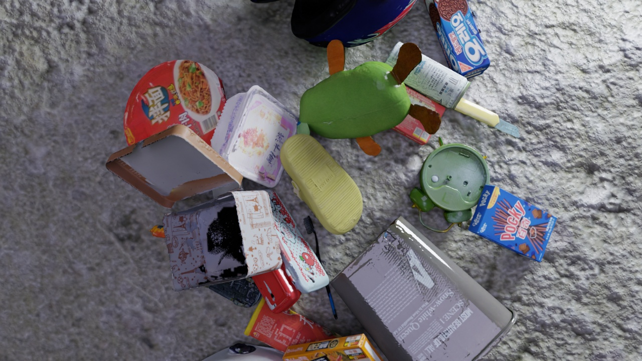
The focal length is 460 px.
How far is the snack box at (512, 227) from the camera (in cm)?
78.6
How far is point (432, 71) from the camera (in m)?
0.78
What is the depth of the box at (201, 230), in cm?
70.4
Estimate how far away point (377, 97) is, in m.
0.72
